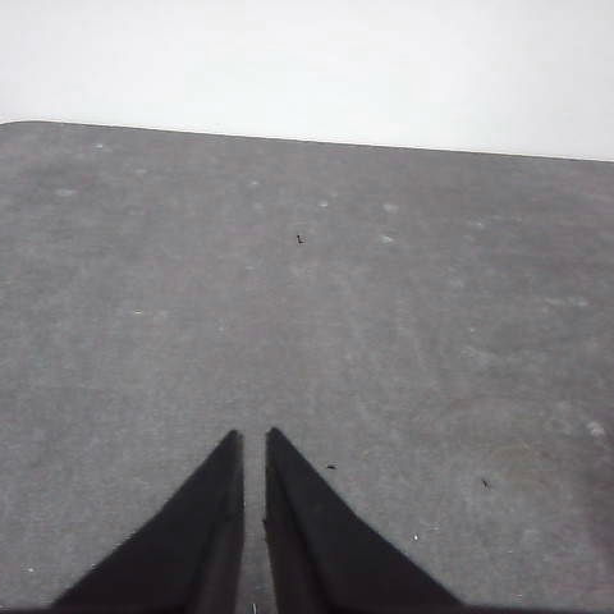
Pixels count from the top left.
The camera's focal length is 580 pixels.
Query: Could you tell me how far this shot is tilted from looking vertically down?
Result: 58 deg
